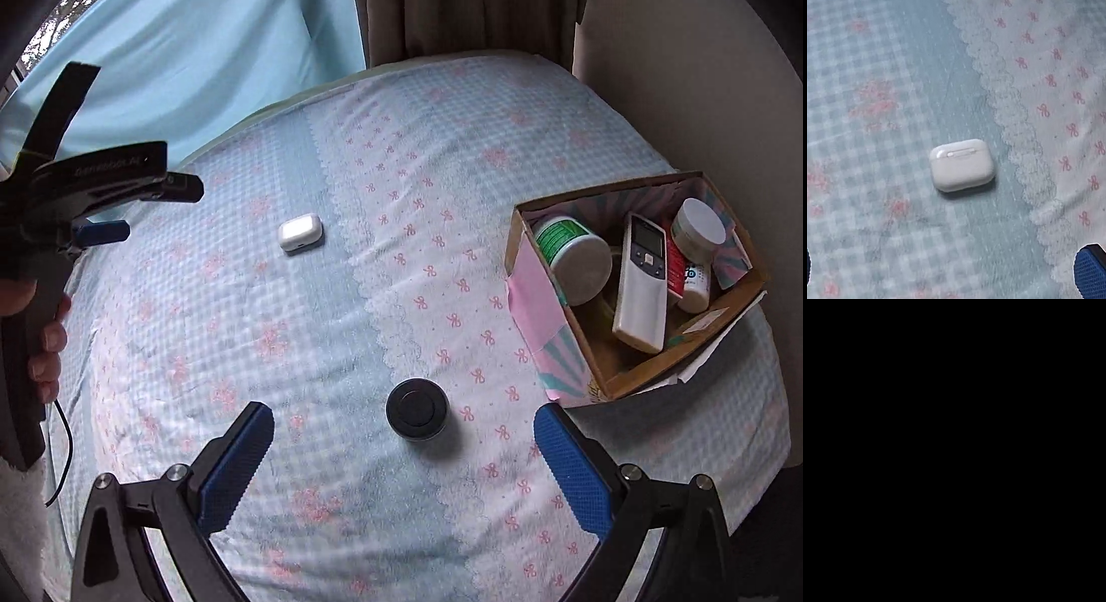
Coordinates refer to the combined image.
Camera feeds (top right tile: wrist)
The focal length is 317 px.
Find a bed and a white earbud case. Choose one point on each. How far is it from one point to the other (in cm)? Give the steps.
Bed: pixel (840, 88), depth ≈ 31.7 cm
White earbud case: pixel (961, 164), depth ≈ 28.9 cm
Offset in the image plane ≈ 14.8 cm
Depth offset = 31.7 - 28.9 = 2.8 cm
Straight-line distance = √(offset in the image plane² + depth offset²) = √(14.8² + 2.8²) = 15.1 cm
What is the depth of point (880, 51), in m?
0.335
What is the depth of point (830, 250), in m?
0.270
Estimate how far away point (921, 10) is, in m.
0.356
